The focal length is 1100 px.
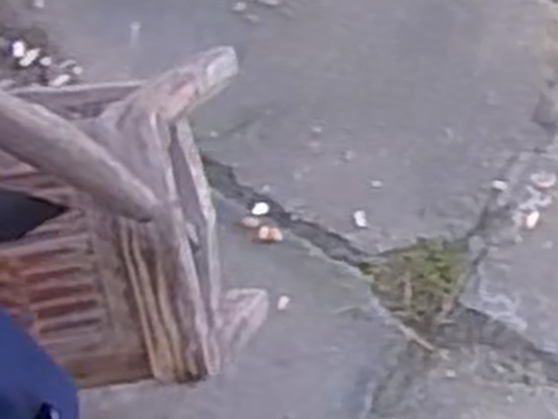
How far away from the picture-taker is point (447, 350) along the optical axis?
147.2cm

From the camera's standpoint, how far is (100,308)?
108.2 cm

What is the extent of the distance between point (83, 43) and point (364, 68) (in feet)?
1.37

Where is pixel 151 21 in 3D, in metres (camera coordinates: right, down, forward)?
(-0.189, -0.281, 1.655)

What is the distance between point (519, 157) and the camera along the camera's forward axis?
1.58 metres

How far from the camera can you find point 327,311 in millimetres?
1502

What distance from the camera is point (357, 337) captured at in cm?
148.5

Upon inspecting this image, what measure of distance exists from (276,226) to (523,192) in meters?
0.36

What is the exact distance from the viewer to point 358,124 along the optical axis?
1.61 metres

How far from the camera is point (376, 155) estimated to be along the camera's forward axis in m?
1.59

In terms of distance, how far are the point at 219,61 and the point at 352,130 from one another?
459mm

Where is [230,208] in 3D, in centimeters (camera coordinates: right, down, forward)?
(-6.6, -0.3, 155.2)

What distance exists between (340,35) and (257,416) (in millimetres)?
580

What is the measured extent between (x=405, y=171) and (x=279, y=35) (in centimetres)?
28.6

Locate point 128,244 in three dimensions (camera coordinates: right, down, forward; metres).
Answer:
(-0.137, 0.031, 1.048)

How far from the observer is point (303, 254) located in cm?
153.2

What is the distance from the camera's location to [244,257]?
1536 mm
